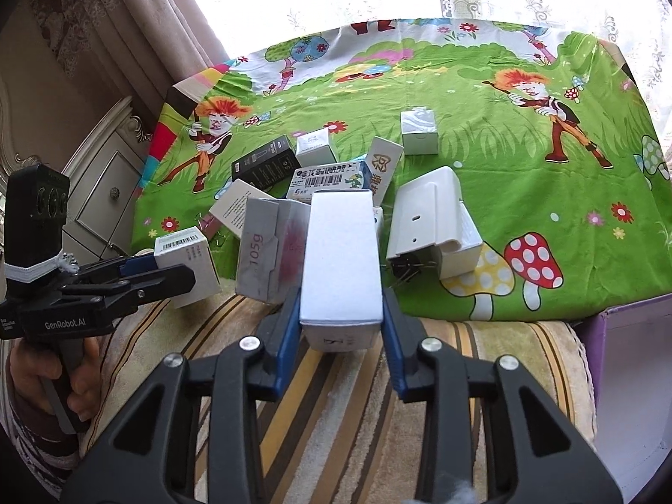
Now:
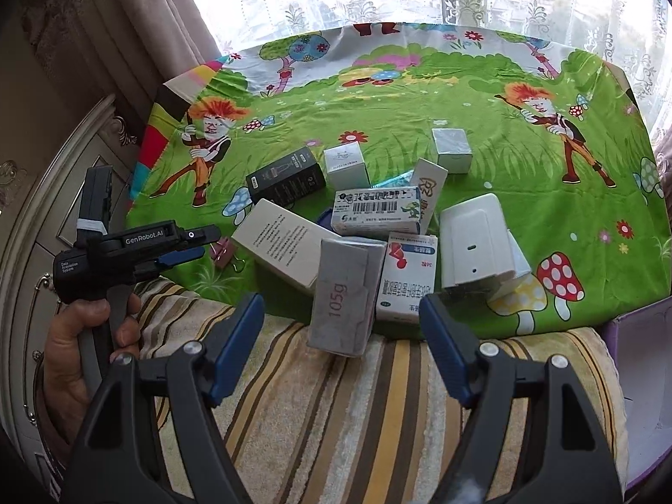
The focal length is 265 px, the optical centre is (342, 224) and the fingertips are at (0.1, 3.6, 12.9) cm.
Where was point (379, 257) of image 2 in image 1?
[288, 209]
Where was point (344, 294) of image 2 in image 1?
[260, 243]
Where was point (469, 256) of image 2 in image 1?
[412, 226]
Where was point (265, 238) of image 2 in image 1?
[232, 210]
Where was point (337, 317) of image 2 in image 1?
[255, 265]
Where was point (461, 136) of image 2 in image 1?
[429, 116]
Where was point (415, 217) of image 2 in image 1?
[356, 187]
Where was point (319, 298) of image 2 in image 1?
[243, 248]
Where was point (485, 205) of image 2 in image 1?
[437, 178]
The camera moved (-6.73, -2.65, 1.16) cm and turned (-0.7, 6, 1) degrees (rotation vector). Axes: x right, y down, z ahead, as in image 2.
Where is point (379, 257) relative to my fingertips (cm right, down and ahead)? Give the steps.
Match in image 1: (288, 209)
Lens distortion: small
With the camera's turn undone = (288, 209) rotated by (0.7, -6, -1) degrees = (258, 207)
Shift in x = 258 − 379 = -121 px
Pixels from centre = 258 − 342 = -84 px
Depth = (focal length × move right − pixels from centre × move ahead) ÷ shift = (265 × (-6.73) − (-84) × 1.16) ÷ (-121) = (-1783.45 − (-97.44)) ÷ (-121) = -1686.01 ÷ (-121) = 13.9 cm
Right of the camera = (x − centre x) × depth ÷ focal length = (379 − 342) × 13.9 ÷ 265 = 1.9 cm
Down from the camera = (y − centre y) × depth ÷ focal length = (257 − 224) × 13.9 ÷ 265 = 1.7 cm
From the fingertips = (right, down, depth) − fingertips = (1.9, 1.7, 13.9) − (0.1, 3.6, 12.9) = (1.8, -1.9, 1.0) cm
Is that point where the fingertips would close? maybe
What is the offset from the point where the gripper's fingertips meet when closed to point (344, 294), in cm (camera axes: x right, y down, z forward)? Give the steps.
Match in image 1: (260, 243)
Lens distortion: small
With the camera's turn undone = (260, 243) rotated by (0.7, -6, -1) degrees = (229, 242)
Shift in x = 229 − 344 = -115 px
Pixels from centre = 229 − 342 = -113 px
Depth = (focal length × move right − pixels from centre × move ahead) ÷ shift = (265 × (-6.73) − (-113) × 1.16) ÷ (-115) = (-1783.45 − (-131.08)) ÷ (-115) = -1652.37 ÷ (-115) = 14.4 cm
Right of the camera = (x − centre x) × depth ÷ focal length = (344 − 342) × 14.4 ÷ 265 = 0.1 cm
Down from the camera = (y − centre y) × depth ÷ focal length = (294 − 224) × 14.4 ÷ 265 = 3.8 cm
From the fingertips = (right, down, depth) − fingertips = (0.1, 3.8, 14.4) − (0.1, 3.6, 12.9) = (0.0, 0.2, 1.5) cm
Is that point where the fingertips would close? maybe
